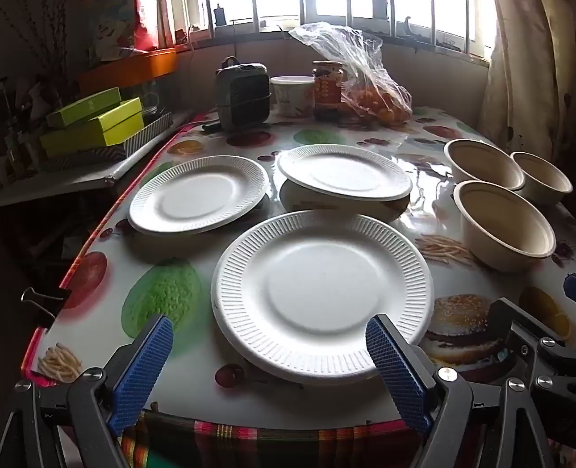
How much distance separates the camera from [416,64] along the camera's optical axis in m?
0.672

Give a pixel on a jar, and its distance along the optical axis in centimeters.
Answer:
(326,86), 51.3 centimeters

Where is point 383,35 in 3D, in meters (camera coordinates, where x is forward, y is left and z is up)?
(0.646, -0.306, 0.610)

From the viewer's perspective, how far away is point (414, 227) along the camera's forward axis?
27.0 centimetres

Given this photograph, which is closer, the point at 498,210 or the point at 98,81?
the point at 498,210

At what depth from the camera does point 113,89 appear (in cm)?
45.2

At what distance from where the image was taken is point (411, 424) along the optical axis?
2.41 inches

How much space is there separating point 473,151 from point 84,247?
55.9 centimetres

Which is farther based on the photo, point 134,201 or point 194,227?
point 134,201

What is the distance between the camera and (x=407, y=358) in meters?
0.076

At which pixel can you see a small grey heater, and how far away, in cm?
(242, 93), 47.1 cm

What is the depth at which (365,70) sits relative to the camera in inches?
21.50

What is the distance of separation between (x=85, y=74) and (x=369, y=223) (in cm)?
84.0

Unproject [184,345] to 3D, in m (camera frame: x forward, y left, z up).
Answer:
(0.176, 0.074, -0.080)

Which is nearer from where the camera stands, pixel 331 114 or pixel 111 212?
pixel 111 212

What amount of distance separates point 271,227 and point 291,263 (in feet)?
0.147

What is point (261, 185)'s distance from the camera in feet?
1.001

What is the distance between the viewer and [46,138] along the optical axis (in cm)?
46.3

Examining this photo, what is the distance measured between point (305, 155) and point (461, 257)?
24.7 centimetres

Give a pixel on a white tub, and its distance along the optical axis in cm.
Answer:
(291,93), 55.4 cm
